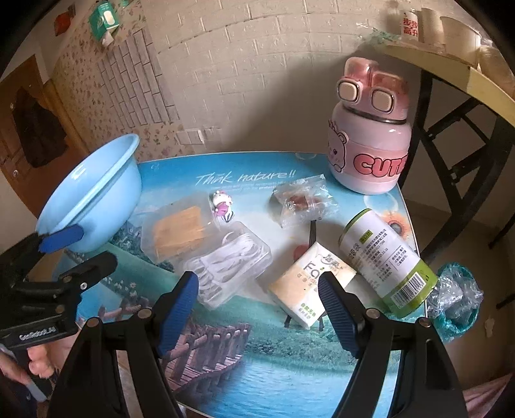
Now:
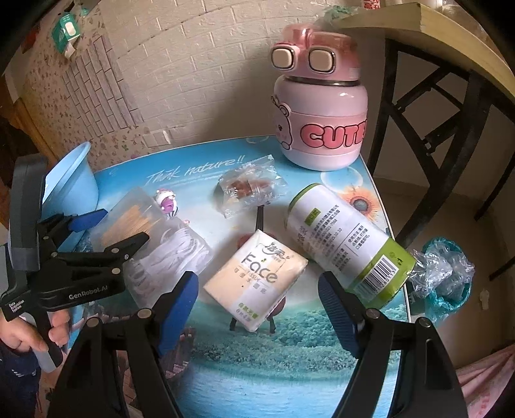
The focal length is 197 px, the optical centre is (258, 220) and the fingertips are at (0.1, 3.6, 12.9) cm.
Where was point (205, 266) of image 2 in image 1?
[264, 269]
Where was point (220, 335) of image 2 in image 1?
[275, 331]
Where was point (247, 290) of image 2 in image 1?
[308, 292]
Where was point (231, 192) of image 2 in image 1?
[289, 205]
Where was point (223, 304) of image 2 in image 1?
[287, 304]
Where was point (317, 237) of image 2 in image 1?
[368, 254]
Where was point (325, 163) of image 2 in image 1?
[369, 188]
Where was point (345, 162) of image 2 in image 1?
[385, 189]
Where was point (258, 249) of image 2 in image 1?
[317, 259]
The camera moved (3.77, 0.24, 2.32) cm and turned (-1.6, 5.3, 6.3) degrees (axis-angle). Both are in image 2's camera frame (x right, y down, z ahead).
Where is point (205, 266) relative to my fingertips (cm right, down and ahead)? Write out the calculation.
Same point in image 1: (264, 269)
Lens distortion: small
With the camera's turn undone = (264, 269) rotated by (1.6, -5.3, -6.3) degrees = (251, 263)
Shift in x = 251 - 205 = 46 px
Pixels from centre = 251 - 258 = -7 px
Depth = (focal length · move right - pixels from centre · move ahead) / shift = (197 · 3.77 - (-7) · 2.32) / 46 = (742.69 - (-16.24)) / 46 = 758.93 / 46 = 16.5 cm
Right of the camera ≈ -4.6 cm
Down from the camera ≈ 4.0 cm
From the fingertips = (right, down, depth) - fingertips = (-4.6, 4.0, 16.5) - (0.1, 3.6, 12.9) = (-4.7, 0.4, 3.6) cm
Between the fingers? no
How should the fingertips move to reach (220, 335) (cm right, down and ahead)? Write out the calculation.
Same point in image 1: (275, 331)
Lens distortion: too large to triangulate
Depth by eye ≈ 12.4 cm
Right of the camera ≈ -2.8 cm
Down from the camera ≈ 8.3 cm
From the fingertips = (right, down, depth) - fingertips = (-2.8, 8.3, 12.4) - (0.1, 3.6, 12.9) = (-2.9, 4.7, -0.5) cm
Between the fingers? no
